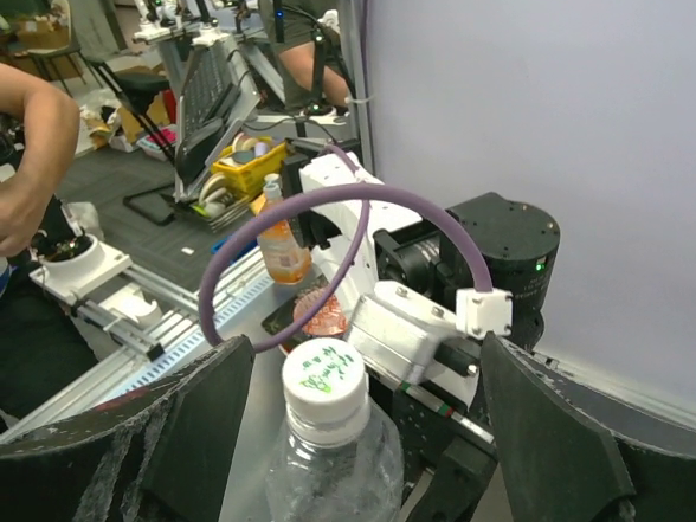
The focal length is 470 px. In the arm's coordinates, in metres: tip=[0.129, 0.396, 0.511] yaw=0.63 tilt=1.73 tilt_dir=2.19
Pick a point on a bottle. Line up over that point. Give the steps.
Bottle: pixel (335, 482)
Where the gripper would land: (373, 403)
Gap right in the picture ≈ -0.016 m
Gap up in the picture ≈ -0.014 m
Picture right, in the arm's axes = (cos(yaw), sin(yaw)) = (cos(0.63), sin(0.63)) = (0.808, 0.589)
Picture up, in the arm's axes = (-sin(yaw), cos(yaw)) = (-0.589, 0.808)
Move = gap right × picture right + gap up × picture up = -0.016 × (0.808, 0.589) + (-0.014) × (-0.589, 0.808) = (-0.005, -0.021) m
Goal = tip + move = (0.129, 0.396) + (-0.005, -0.021) = (0.124, 0.375) m
Distance to move = √((-0.005)² + (-0.021)²) = 0.022 m
Lined up before moving (within 0.02 m)? 0.022 ≥ 0.02, so no
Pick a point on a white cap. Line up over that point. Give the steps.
White cap: pixel (324, 375)
Where the gripper would land: (373, 403)
Gap right in the picture ≈ -0.016 m
Gap up in the picture ≈ 0.000 m
Picture right, in the arm's axes = (cos(yaw), sin(yaw)) = (cos(0.63), sin(0.63)) = (0.808, 0.589)
Picture up, in the arm's axes = (-sin(yaw), cos(yaw)) = (-0.589, 0.808)
Move = gap right × picture right + gap up × picture up = -0.016 × (0.808, 0.589) + 0.000 × (-0.589, 0.808) = (-0.013, -0.009) m
Goal = tip + move = (0.129, 0.396) + (-0.013, -0.009) = (0.116, 0.387) m
Distance to move = √((-0.013)² + (-0.009)²) = 0.016 m
Lined up before moving (within 0.02 m)? 0.016 < 0.02, so yes
